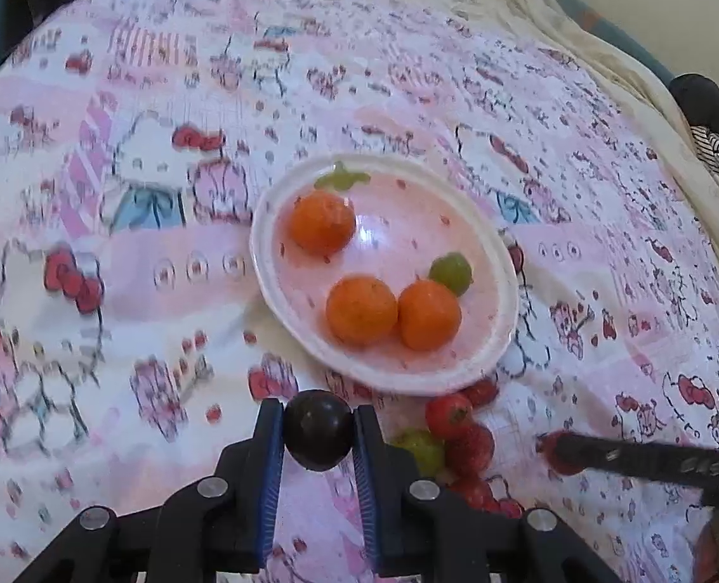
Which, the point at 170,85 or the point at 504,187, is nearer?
the point at 170,85

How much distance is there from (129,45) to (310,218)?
11.81 inches

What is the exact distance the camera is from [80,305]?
18.4cm

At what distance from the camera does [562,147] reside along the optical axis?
0.47 metres

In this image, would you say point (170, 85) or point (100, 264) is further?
point (170, 85)

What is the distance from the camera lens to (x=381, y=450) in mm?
94

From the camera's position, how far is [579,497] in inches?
8.84

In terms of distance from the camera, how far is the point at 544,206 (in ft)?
1.21

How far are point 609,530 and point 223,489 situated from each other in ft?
0.96

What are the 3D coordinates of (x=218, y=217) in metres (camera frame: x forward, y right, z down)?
(0.243, -0.092, -0.050)

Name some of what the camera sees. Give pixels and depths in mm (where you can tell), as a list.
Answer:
- dark purple round fruit [317,431]: 107 mm
- green grape [419,450]
- cream sheet [600,56]: 745 mm
- white plate [501,290]: 287 mm
- tomato [447,415]: 199 mm
- pink cartoon-print cloth [60,290]: 178 mm

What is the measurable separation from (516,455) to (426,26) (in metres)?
0.71

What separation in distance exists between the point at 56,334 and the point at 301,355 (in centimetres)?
14.7

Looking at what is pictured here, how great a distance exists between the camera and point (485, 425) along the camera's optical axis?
244 millimetres

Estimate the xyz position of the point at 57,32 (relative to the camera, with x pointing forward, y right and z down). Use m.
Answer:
(0.230, -0.281, -0.265)

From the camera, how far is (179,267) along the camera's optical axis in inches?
8.79

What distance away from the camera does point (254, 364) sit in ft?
0.68

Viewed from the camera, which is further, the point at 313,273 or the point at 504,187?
the point at 504,187
